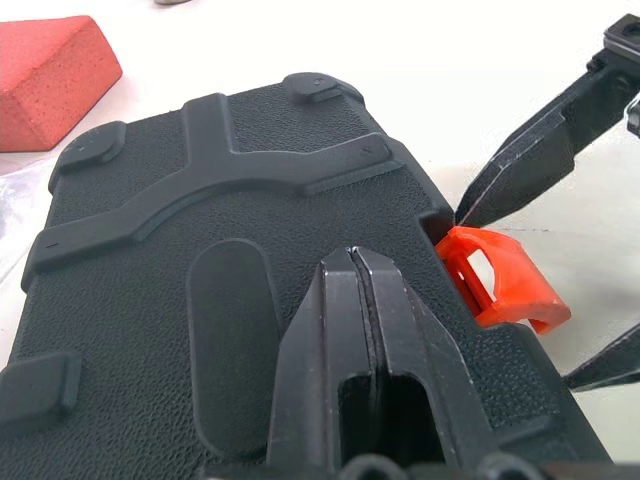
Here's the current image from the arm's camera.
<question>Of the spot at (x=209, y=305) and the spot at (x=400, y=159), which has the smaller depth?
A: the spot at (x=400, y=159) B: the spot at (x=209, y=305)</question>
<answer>B</answer>
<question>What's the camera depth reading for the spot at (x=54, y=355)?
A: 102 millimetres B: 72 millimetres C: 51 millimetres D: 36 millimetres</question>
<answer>A</answer>
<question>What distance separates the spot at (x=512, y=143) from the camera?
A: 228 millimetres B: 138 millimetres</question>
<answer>B</answer>
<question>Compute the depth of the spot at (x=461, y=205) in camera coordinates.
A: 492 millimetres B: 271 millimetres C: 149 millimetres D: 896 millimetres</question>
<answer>C</answer>
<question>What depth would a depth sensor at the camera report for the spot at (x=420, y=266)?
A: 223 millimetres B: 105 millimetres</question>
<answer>B</answer>
